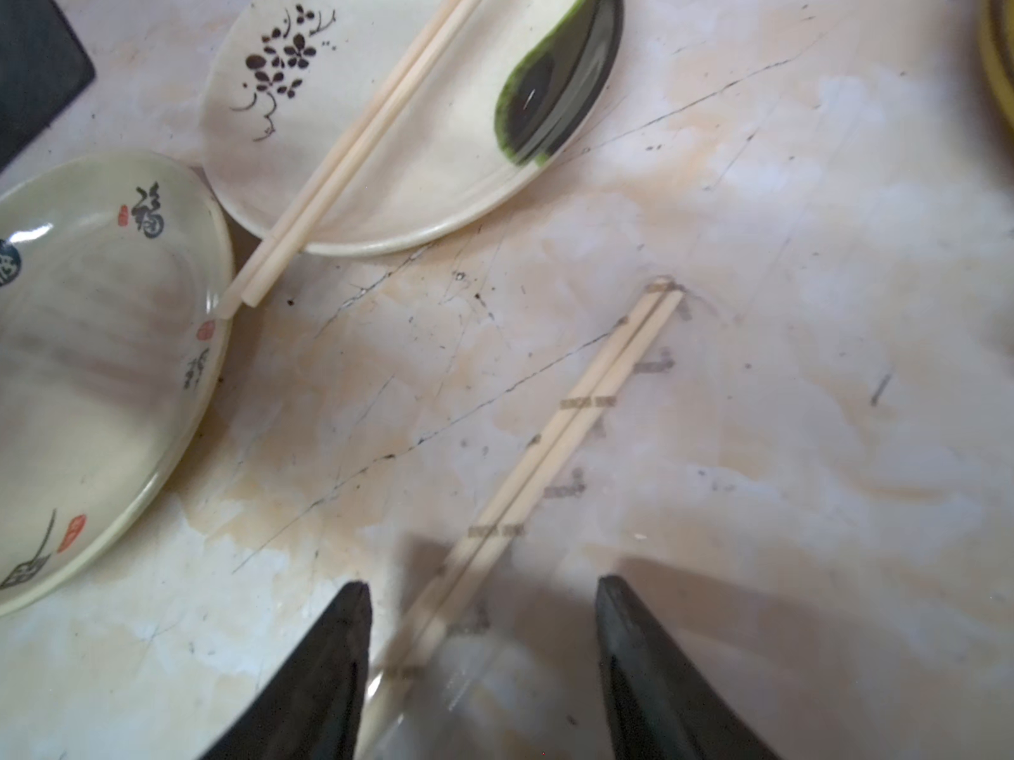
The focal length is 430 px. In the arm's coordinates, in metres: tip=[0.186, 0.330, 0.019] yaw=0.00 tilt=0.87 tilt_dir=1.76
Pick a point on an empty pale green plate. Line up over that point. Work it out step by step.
Empty pale green plate: at (30, 367)
Going straight down, the gripper lands at: (489, 611)
Gap right in the image ~ -0.173 m
Gap up in the image ~ 0.072 m
Image right, in the arm's axes = (cos(yaw), sin(yaw)) = (cos(0.00), sin(0.00)) = (1.000, 0.000)
Image up, in the arm's axes = (-sin(yaw), cos(yaw)) = (0.000, 1.000)
Move = gap right * image right + gap up * image up = -0.173 * (1.000, 0.000) + 0.072 * (0.000, 1.000) = (-0.173, 0.072) m
New position = tip + move = (0.186, 0.330) + (-0.173, 0.072) = (0.013, 0.402) m
Length of the move = sqrt((-0.173)**2 + 0.072**2) = 0.187 m
Lined up before moving (within 0.02 m)? 0.187 >= 0.02, so no
